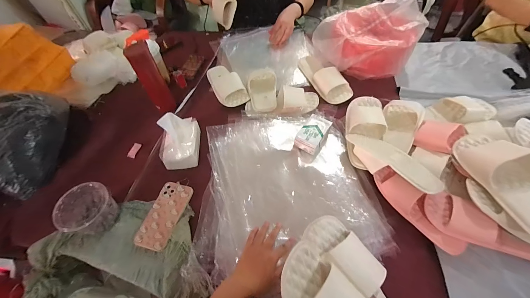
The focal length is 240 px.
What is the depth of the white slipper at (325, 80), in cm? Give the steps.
Edge pixels: (308, 55), (343, 102)
Physical size across the line of sight ≈ 20.3 cm
Size in pixels = √((343 − 308)² + (102 − 55)²) = 59 px
Distance = focal length × physical size ÷ size in pixels = 240 × 20.3 ÷ 59 = 82.6 cm
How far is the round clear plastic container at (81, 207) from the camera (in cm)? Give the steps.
Edge pixels: (53, 208), (119, 208)
Physical size across the line of sight ≈ 15.8 cm
Size in pixels = 119 − 53 = 66 px
Distance = focal length × physical size ÷ size in pixels = 240 × 15.8 ÷ 66 = 57.5 cm
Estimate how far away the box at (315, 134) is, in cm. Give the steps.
Edge pixels: (320, 116), (303, 150)
Physical size across the line of sight ≈ 10.8 cm
Size in pixels = √((320 − 303)² + (150 − 116)²) = 38 px
Distance = focal length × physical size ÷ size in pixels = 240 × 10.8 ÷ 38 = 68.2 cm
